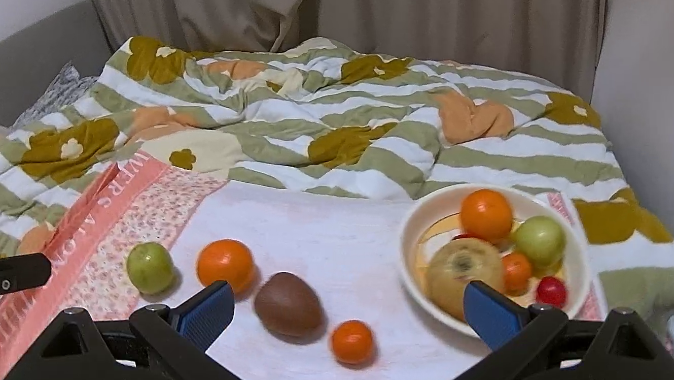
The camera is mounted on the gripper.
1. To grab the small tangerine at 352,341 from the side while staying clear of the green apple, approach from its left or right side, camera's view?
Options: right | left
right
2. If the brown kiwi were pushed straight away from the green apple, which way would it move from the camera's view, left or right?
Options: left | right
right
3. Starting a slow upward pan at the bottom of the picture, which would a viewer see before the other: the green apple or the small tangerine at 352,341?
Options: the green apple | the small tangerine
the small tangerine
